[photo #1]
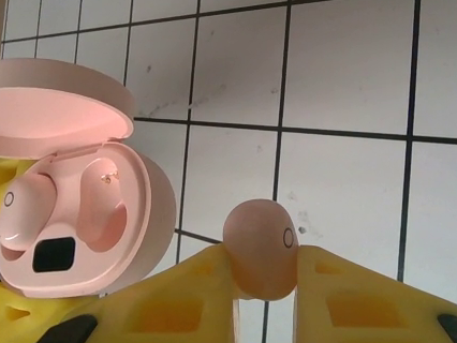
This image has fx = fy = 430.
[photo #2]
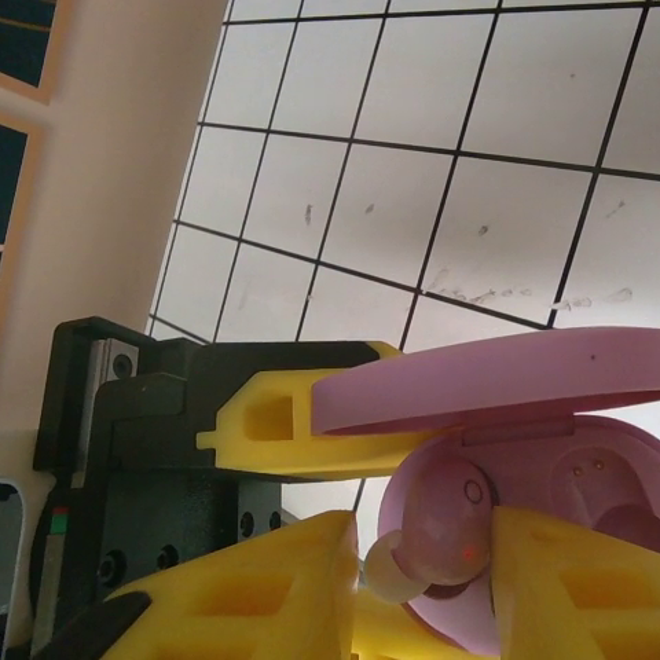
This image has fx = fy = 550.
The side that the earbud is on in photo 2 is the right.
